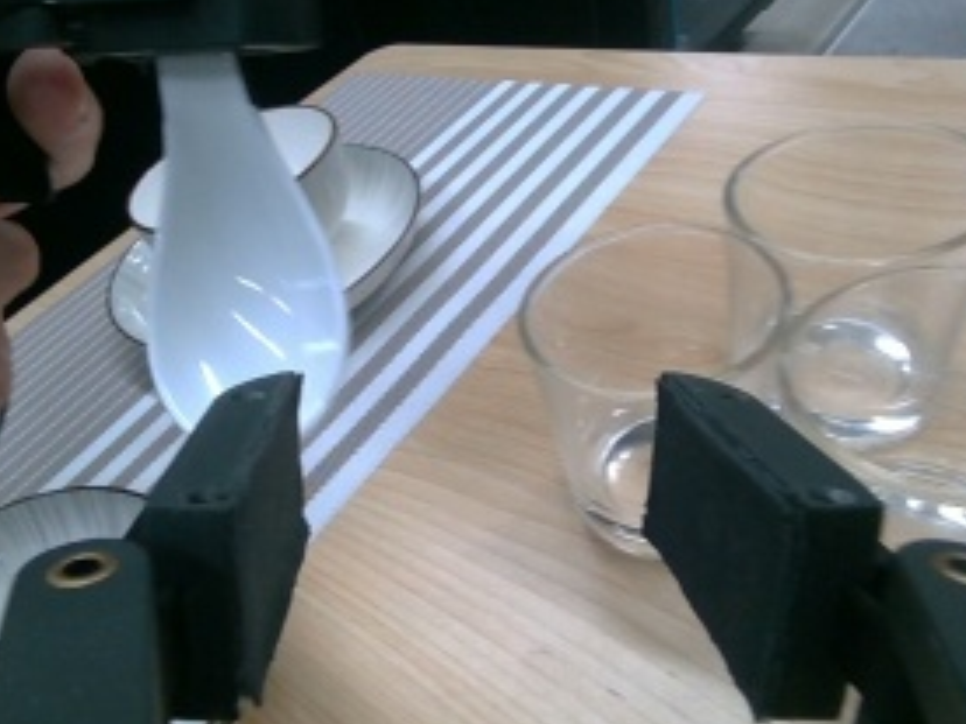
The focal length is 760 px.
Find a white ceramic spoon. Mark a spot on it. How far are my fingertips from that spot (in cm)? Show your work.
Where the fingertips would meet: at (473, 428), depth ≈ 11.2 cm
White ceramic spoon: at (250, 320), depth ≈ 15.7 cm
Ahead = object depth − fingertip depth = 15.7 − 11.2 = 4.5 cm
Right of the fingertips ≈ -4.2 cm
Down from the fingertips ≈ -2.0 cm
Straight-line distance = √(ahead² + right² + down²) = √(4.5² + (-4.2)² + (-2.0)²) = 6.5 cm
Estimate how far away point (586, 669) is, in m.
0.230
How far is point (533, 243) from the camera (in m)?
0.389
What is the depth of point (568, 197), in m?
0.411
